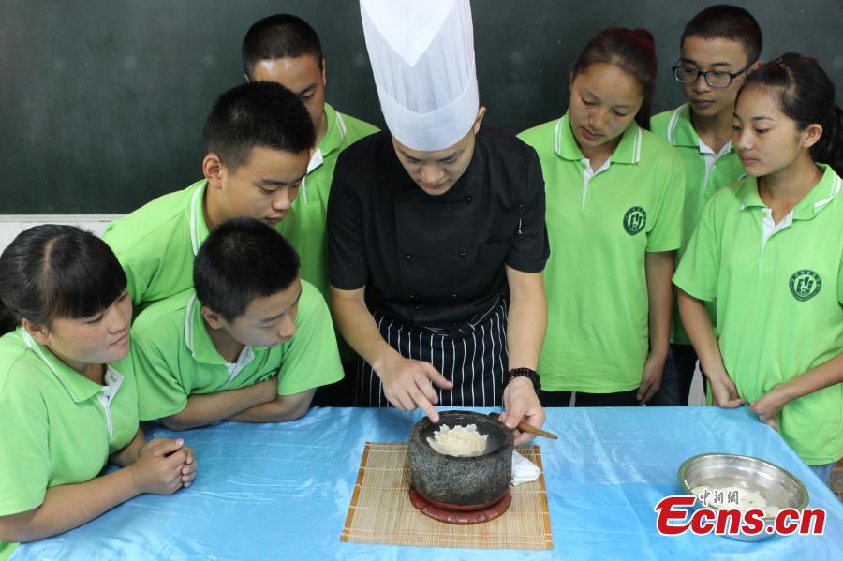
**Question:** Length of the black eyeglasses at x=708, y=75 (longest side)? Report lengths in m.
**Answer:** 0.168

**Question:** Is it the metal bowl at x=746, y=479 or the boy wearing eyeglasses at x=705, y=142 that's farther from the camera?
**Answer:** boy wearing eyeglasses

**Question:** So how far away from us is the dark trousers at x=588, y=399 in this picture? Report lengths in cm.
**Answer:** 265.2

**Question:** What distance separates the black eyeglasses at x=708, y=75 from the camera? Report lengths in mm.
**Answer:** 2462

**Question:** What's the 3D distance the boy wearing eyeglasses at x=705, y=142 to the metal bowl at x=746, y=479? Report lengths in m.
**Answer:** 0.932

